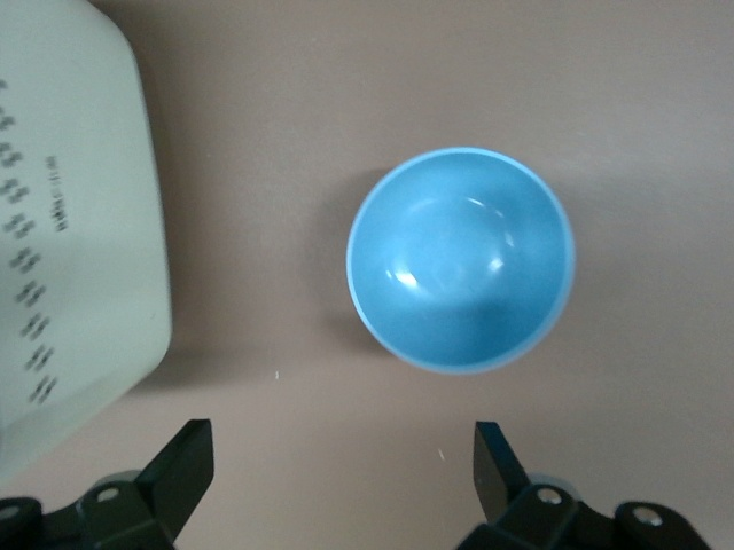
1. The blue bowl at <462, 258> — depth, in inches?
12.1
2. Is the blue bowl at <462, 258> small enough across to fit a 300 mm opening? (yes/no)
yes
